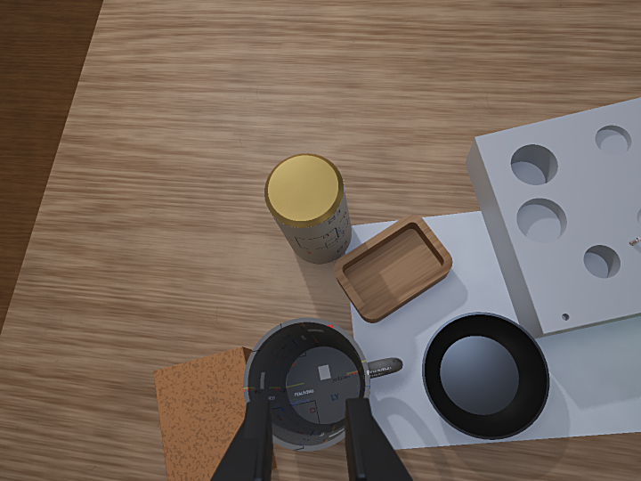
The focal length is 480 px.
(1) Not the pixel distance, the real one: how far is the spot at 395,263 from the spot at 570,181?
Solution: 0.17 m.
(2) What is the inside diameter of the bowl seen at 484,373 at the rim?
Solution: 0.10 m.
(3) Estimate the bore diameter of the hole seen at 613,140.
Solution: 0.03 m.
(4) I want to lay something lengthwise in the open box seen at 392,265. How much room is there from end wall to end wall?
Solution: 0.09 m.
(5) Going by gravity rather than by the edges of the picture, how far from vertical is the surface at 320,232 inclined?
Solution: 0 deg.
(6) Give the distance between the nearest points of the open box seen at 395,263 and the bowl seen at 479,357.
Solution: 0.04 m.
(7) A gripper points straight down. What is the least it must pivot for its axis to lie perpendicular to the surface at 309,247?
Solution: 90 deg.
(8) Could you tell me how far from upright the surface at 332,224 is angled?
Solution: 0 deg.
